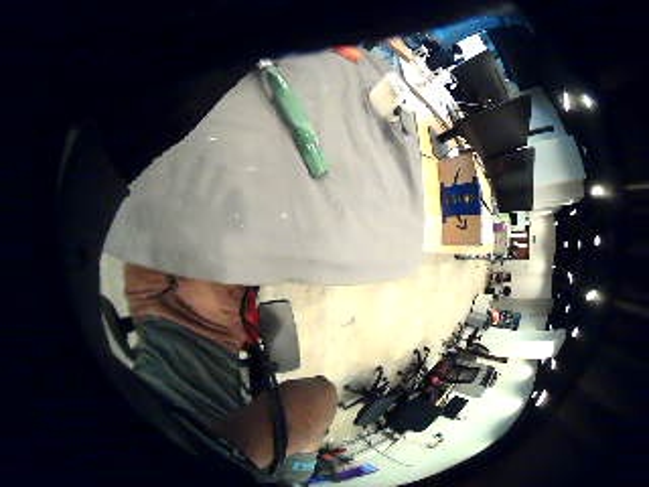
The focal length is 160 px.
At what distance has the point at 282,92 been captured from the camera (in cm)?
16.1
